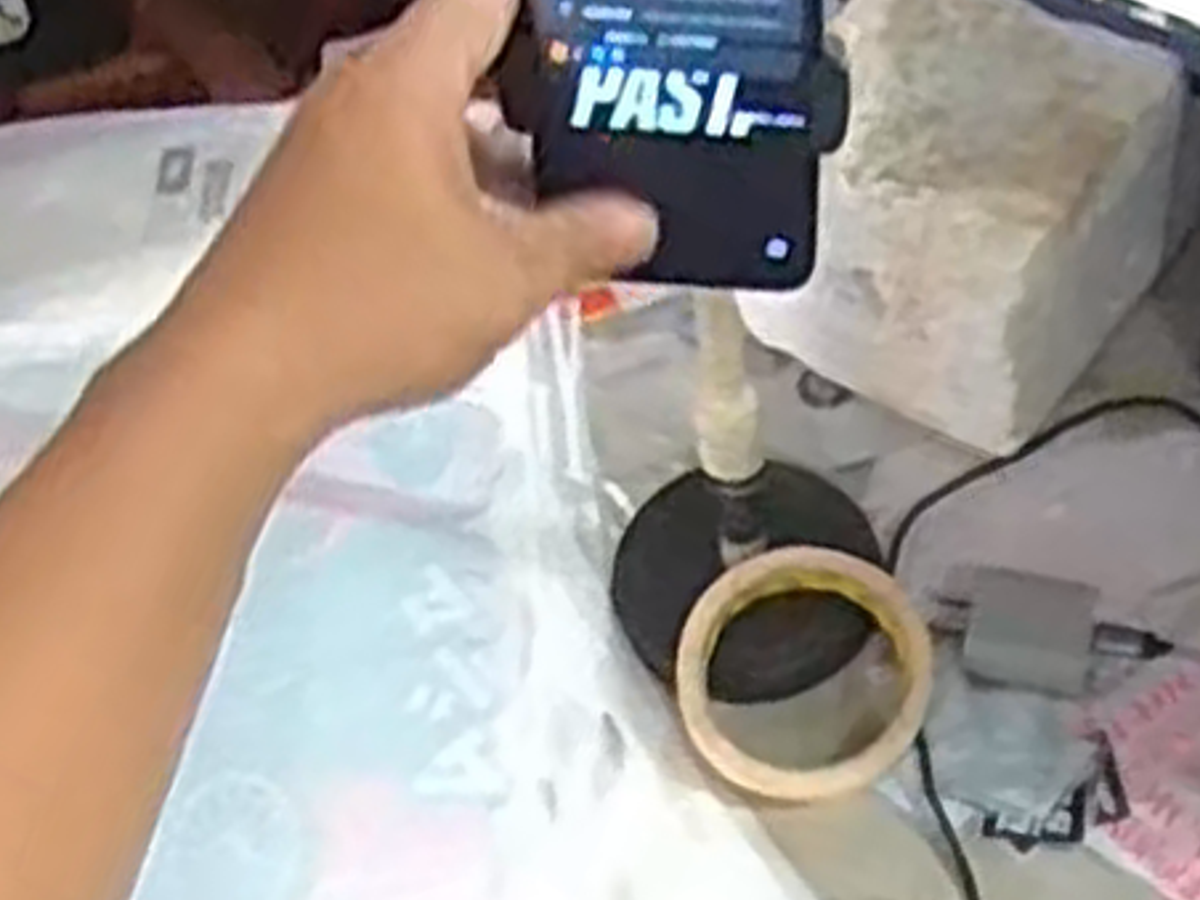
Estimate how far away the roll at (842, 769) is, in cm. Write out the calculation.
Edge pixels: (672, 674), (933, 674)
Real size ~ 10.0 cm
Size in the image = 933 - 672 = 261 px
Focal length ~ 1830 px
Depth = focal length * real size / size in the image = 1830 * 10.0 / 261 = 70.1 cm
